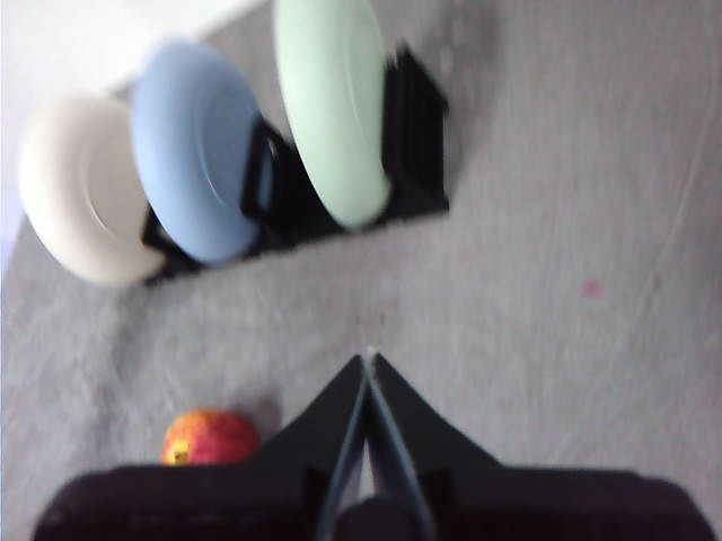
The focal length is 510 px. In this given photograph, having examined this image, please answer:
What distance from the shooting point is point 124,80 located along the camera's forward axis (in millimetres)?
843

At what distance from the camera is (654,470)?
0.281 meters

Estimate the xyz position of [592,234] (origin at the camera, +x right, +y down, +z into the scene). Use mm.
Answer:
(149, -23, 342)

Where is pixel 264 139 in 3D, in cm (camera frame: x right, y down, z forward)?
(-9.8, -12.1, 47.5)

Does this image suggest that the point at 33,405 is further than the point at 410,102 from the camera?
Yes

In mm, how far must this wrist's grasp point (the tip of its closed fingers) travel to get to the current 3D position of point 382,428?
33

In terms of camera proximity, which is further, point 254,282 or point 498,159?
point 254,282

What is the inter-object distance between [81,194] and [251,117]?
16.2 cm

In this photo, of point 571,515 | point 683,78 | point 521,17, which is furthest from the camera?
point 521,17

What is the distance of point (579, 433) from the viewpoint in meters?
0.308

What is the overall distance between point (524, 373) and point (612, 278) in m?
0.083

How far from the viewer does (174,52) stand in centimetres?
38.6

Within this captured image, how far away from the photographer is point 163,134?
1.224ft

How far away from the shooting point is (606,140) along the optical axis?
14.07 inches

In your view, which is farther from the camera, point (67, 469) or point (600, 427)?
point (67, 469)

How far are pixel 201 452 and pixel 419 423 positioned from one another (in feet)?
1.144

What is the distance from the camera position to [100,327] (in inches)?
25.77

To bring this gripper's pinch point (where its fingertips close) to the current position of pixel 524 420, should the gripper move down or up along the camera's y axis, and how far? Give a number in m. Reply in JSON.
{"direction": "down", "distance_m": 0.072}

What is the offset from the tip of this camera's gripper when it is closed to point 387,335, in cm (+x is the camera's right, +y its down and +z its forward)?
(1.4, 2.7, 27.4)

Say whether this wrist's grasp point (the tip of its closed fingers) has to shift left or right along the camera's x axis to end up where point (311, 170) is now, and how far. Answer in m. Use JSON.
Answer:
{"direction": "left", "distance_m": 0.035}

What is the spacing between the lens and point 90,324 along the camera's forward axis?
2.200 feet

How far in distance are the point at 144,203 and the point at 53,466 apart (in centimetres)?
35.2

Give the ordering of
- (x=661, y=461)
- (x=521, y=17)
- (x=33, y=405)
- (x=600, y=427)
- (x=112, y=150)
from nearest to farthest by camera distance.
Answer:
1. (x=661, y=461)
2. (x=600, y=427)
3. (x=521, y=17)
4. (x=112, y=150)
5. (x=33, y=405)

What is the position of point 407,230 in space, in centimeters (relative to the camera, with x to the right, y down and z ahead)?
(3.2, -3.3, 43.1)

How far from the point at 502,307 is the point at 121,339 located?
18.73 inches

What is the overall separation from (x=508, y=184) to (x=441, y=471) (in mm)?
351

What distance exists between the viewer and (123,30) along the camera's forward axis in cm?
75.2
